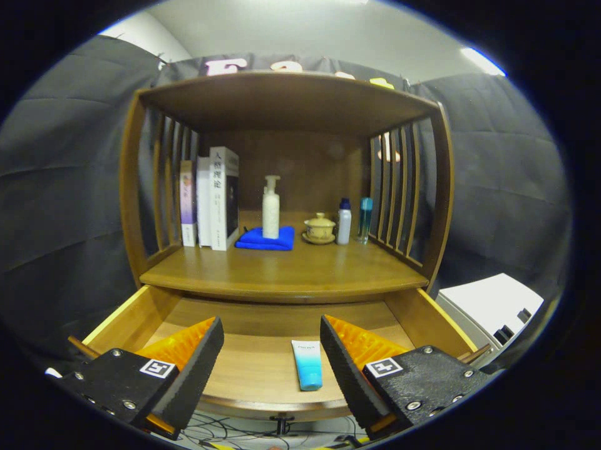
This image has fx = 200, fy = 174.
Between the countertop located at 277,272 and the small tube located at 307,364, the lens is nearest to the small tube.
The camera depth at the wooden drawer located at 139,312 is 22.0 centimeters.
In camera coordinates, the white pump bottle located at 271,209 has a depth of 50.8 centimeters.
Checking pixel 167,207 against the lidded teacup located at 318,228, the farther from the camera turns out to be the lidded teacup located at 318,228.
Pixel 217,381 is at a depth of 18.5 centimeters.
Of pixel 247,137 and pixel 255,255, the shallower in depth is pixel 255,255.
Between the folded blue cloth located at 260,242 and pixel 315,317, the lens is nearest to pixel 315,317.
The estimated depth of pixel 229,195 from the camera is 46.3 centimeters.
